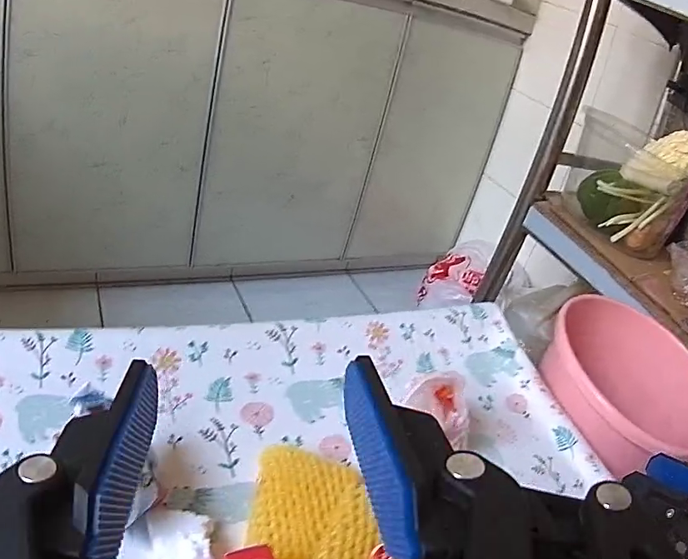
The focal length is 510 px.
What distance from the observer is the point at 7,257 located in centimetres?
90.0

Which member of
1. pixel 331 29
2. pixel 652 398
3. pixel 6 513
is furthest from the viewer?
pixel 331 29

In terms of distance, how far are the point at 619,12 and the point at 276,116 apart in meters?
0.82

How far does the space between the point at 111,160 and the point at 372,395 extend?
939 millimetres

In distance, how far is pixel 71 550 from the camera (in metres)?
0.06

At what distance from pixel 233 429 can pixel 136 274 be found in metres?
0.86

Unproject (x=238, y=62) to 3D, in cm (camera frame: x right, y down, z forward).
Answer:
(-19.1, -41.0, 89.5)

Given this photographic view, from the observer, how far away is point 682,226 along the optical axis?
741 mm

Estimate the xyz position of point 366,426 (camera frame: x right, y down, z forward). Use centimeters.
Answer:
(0.5, 3.0, 10.3)

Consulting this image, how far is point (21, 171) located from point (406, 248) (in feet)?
3.27

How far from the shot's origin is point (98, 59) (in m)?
0.77

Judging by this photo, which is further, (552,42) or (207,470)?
(552,42)

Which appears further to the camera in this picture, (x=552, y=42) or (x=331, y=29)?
(x=552, y=42)

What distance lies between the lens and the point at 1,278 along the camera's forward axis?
0.92 meters

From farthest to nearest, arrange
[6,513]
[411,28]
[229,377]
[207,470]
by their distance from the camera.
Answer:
[411,28] → [229,377] → [207,470] → [6,513]

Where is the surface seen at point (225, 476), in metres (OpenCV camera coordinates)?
(-0.069, 0.122, 0.293)

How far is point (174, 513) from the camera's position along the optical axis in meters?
0.25

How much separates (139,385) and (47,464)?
0.03m

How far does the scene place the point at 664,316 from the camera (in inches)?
22.62

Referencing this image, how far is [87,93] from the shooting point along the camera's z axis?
0.79m

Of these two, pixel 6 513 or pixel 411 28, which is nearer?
pixel 6 513

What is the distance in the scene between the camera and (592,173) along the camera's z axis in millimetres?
683

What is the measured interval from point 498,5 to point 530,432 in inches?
40.70
